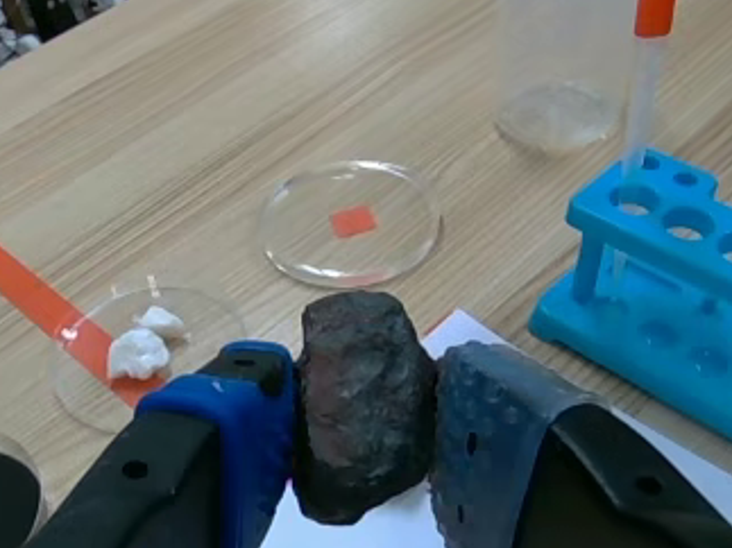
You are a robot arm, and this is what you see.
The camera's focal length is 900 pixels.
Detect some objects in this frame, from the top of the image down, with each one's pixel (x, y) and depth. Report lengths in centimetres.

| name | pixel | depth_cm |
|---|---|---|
| clear petri dish | [345, 223] | 45.9 |
| white chunk | [157, 320] | 41.4 |
| clear petri dish | [211, 322] | 42.5 |
| white chunk | [139, 354] | 40.0 |

